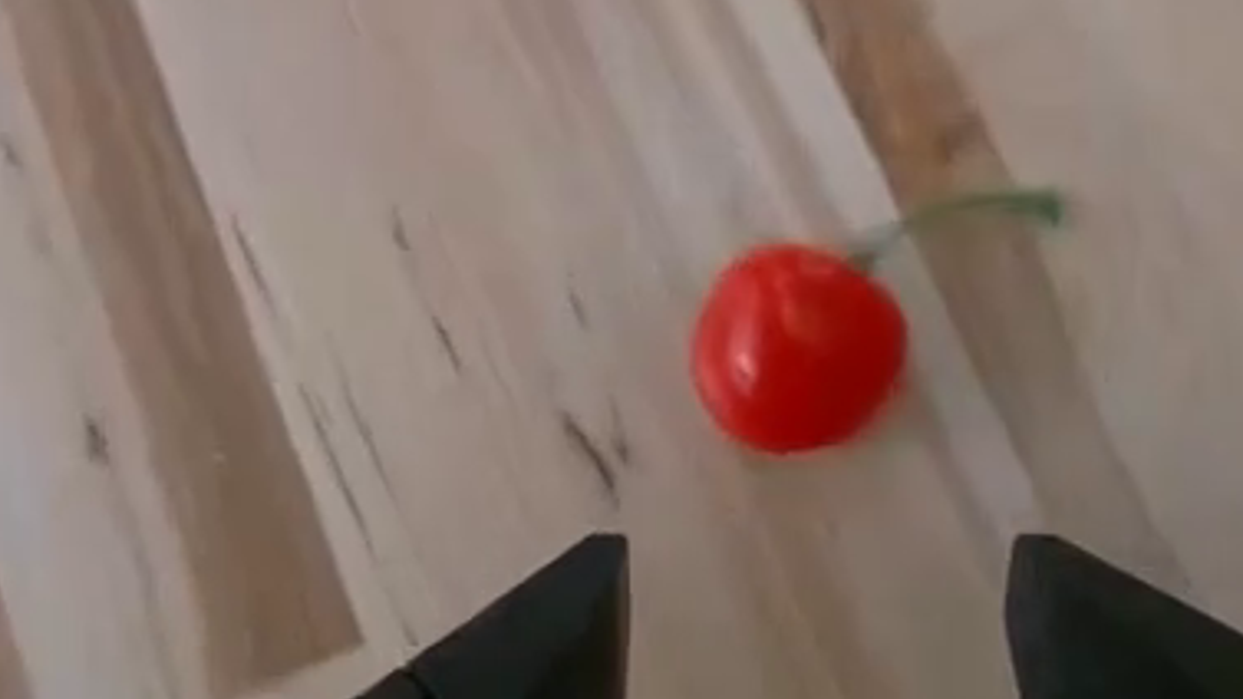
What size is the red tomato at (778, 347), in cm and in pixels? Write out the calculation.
Physical span ≈ 2.5 cm
Edges: (694, 347), (905, 347)
Span in pixels = 905 - 694 = 211 px
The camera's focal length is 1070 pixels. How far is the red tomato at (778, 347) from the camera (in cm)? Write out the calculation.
Distance from the camera = focal length · physical span / span in pixels = 1070 · 2.5 / 211 = 12.7 cm
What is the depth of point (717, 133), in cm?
14.5
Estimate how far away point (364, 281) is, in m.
0.144
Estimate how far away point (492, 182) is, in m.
0.145
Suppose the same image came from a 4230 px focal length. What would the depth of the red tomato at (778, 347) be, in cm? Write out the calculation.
Distance from the camera = focal length · physical span / span in pixels = 4230 · 2.5 / 211 = 50.1 cm
